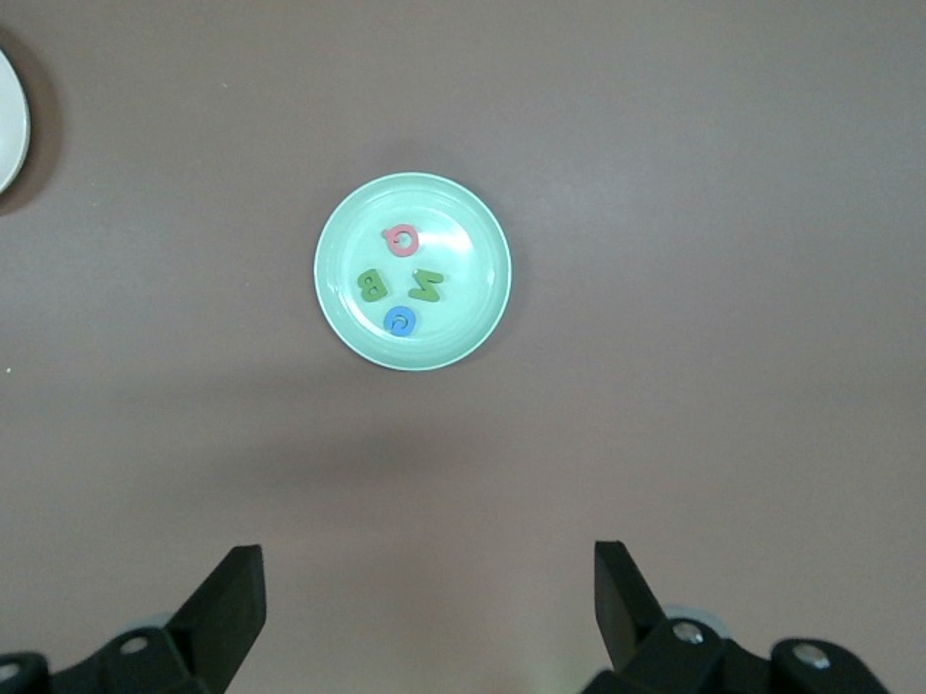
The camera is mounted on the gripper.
Planning a pinch grasp on the mint green plate: how wide is it? 7.8 in
Along the viewing direction, how far away is the mint green plate? 22.9 in
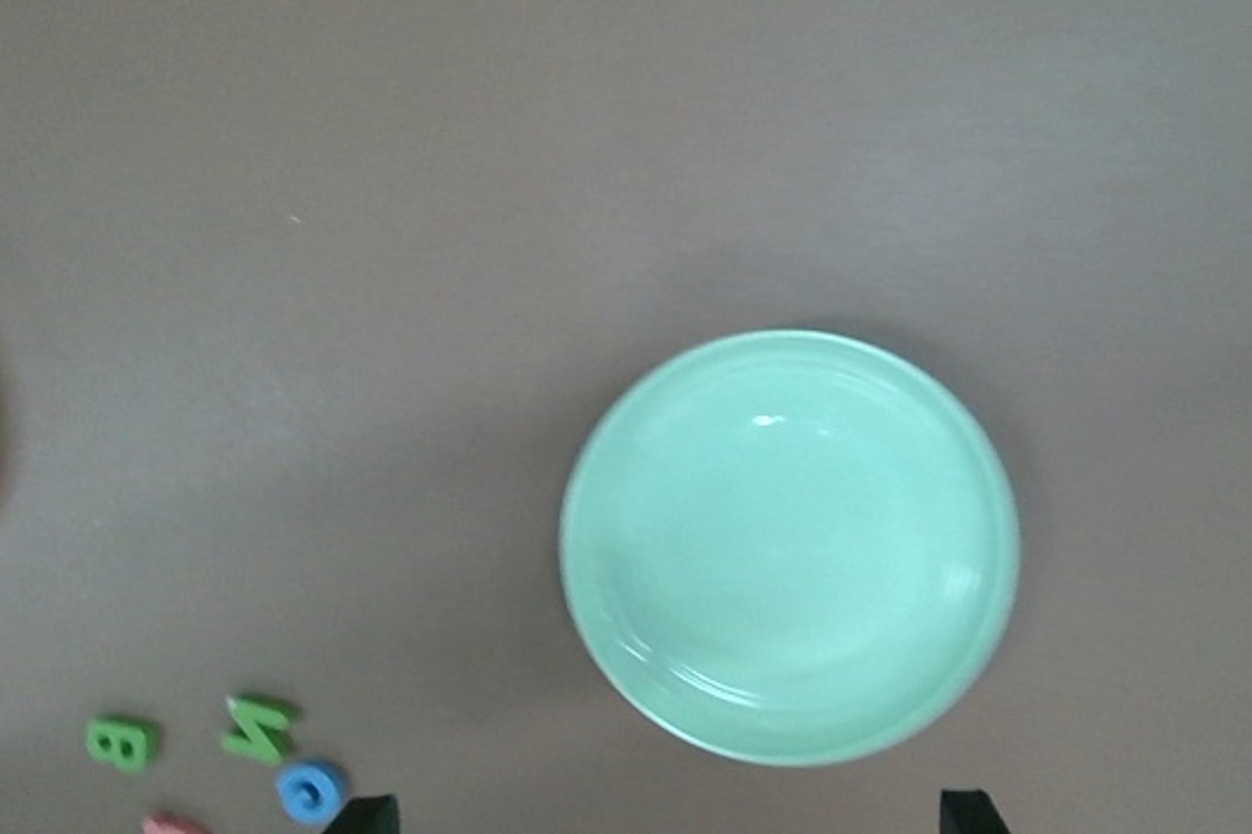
Along the viewing direction, how far away is the mint green plate? 16.6 in
